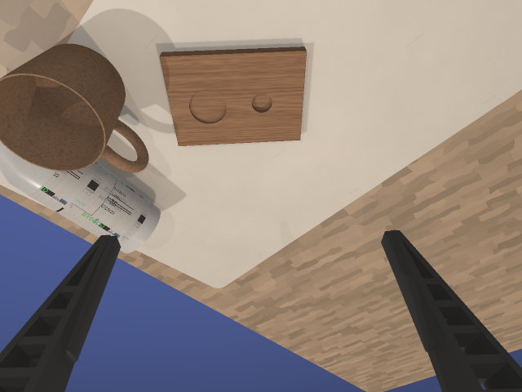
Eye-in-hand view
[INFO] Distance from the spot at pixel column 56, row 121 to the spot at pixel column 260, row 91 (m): 0.184 meters
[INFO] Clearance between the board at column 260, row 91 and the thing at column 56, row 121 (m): 0.030 meters
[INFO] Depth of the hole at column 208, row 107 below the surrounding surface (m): 0.003 meters
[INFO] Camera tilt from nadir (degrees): 41°
